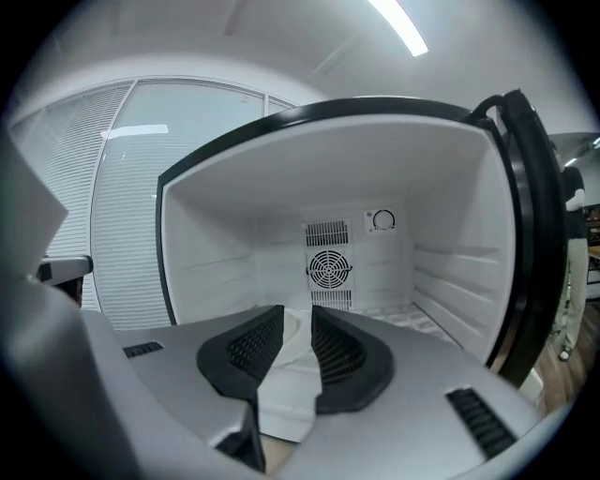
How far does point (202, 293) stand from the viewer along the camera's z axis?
185 millimetres

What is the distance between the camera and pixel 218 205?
207mm

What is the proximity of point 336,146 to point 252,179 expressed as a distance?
0.314ft

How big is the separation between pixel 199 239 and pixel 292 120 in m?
0.204

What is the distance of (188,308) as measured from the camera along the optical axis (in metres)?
0.158

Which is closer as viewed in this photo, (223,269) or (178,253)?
(178,253)

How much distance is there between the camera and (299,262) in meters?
0.312

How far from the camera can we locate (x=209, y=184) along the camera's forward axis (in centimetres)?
14.3

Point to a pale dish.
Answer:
(292, 335)

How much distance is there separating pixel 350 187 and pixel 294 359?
249mm

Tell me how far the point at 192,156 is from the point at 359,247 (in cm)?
30.9

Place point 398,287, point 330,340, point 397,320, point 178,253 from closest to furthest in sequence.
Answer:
point 330,340
point 178,253
point 397,320
point 398,287

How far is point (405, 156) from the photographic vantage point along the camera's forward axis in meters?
0.108

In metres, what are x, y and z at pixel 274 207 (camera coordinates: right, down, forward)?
(-0.050, -0.061, 0.268)

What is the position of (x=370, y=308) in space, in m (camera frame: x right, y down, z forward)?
(0.151, 0.150, 0.266)

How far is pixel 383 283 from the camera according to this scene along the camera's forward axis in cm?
26.7

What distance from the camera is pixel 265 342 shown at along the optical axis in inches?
3.13

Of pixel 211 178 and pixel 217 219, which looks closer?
pixel 211 178
